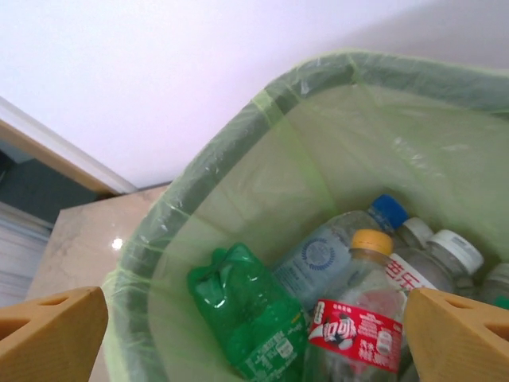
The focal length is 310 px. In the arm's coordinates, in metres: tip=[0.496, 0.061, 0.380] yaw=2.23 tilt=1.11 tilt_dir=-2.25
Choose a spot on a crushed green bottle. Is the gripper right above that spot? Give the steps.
Crushed green bottle: at (254, 318)
Where the gripper would land: (348, 353)
Gap right in the image ≈ -0.065 m
Gap up in the image ≈ 0.027 m
Image right, in the arm's axes = (cos(yaw), sin(yaw)) = (cos(2.23), sin(2.23)) = (-0.612, 0.790)
Image up, in the arm's axes = (-sin(yaw), cos(yaw)) = (-0.790, -0.612)
Move = gap right * image right + gap up * image up = -0.065 * (-0.612, 0.790) + 0.027 * (-0.790, -0.612) = (0.018, -0.068) m
New position = tip + move = (0.496, 0.061) + (0.018, -0.068) = (0.514, -0.007) m
Length of the move = sqrt(0.018^2 + (-0.068)^2) = 0.070 m
Lined up (within 0.02 m)? 0.070 >= 0.02, so no
